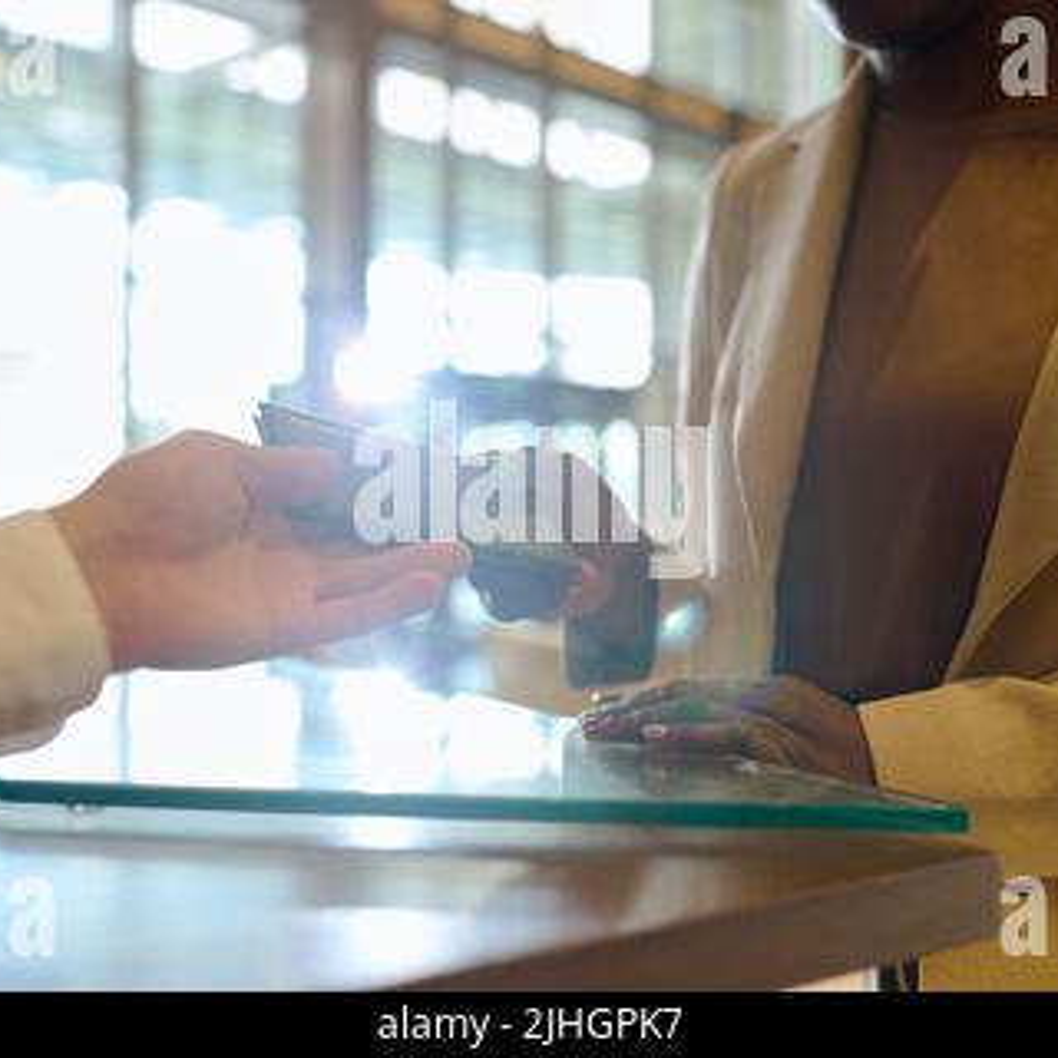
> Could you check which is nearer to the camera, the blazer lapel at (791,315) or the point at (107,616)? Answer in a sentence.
The closer one is the point at (107,616).
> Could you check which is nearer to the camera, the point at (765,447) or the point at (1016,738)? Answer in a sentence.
The closer one is the point at (1016,738).
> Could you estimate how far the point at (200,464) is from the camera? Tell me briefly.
About 688 millimeters from the camera.
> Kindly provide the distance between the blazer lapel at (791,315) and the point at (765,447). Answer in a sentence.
I'd say 90 millimeters.
